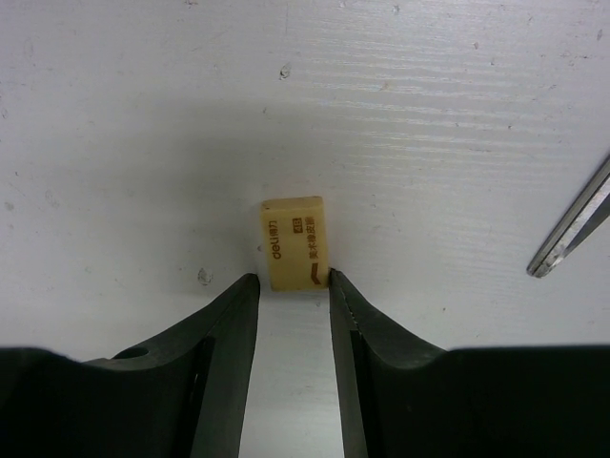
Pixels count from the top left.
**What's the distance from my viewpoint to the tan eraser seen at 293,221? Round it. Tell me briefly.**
Around 14 cm.

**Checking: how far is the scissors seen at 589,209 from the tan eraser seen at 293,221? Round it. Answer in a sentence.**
My estimate is 11 cm.

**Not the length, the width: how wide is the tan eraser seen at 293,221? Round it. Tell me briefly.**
roughly 2 cm

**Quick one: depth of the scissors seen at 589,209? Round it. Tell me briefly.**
Looks like 13 cm.

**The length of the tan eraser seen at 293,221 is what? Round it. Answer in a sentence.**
It measures roughly 4 cm.

